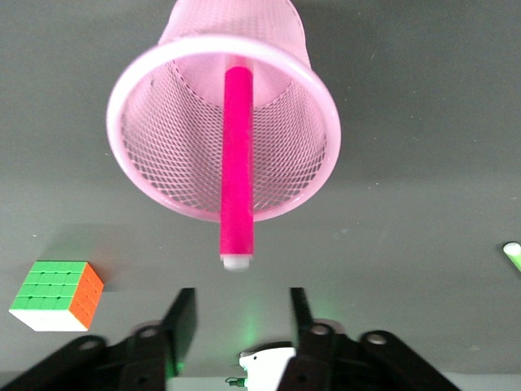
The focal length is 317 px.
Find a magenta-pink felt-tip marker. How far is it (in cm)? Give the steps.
Location: (237, 171)
Edges: (237, 67), (237, 268)
Size in pixels = 268 - 67 = 201 px
Physical size ≈ 8.9 cm
Distance from the camera = focal length · physical size / size in pixels = 317 · 8.9 / 201 = 14.0 cm
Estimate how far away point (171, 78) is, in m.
0.182
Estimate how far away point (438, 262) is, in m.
0.375
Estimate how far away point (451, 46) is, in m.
0.190
